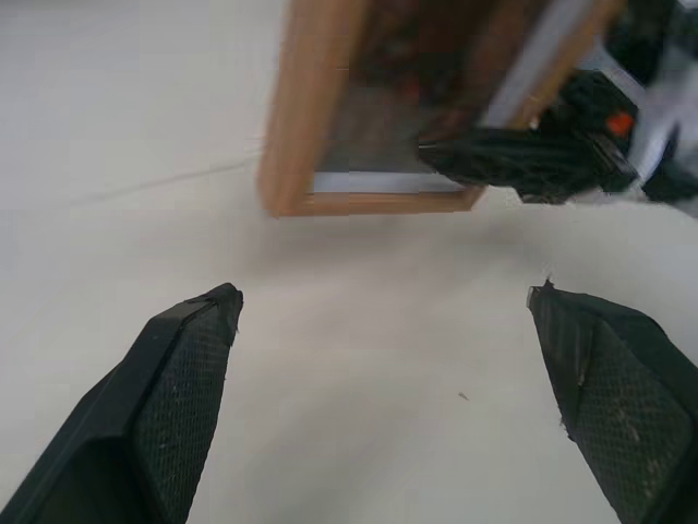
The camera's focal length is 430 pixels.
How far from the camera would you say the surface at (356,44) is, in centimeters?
14 centimeters
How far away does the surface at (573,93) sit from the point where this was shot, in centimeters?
20 centimeters
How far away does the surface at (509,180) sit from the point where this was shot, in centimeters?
21 centimeters
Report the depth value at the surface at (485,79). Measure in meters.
0.18 meters
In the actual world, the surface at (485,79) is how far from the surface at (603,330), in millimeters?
140 millimeters
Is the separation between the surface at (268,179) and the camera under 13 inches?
yep
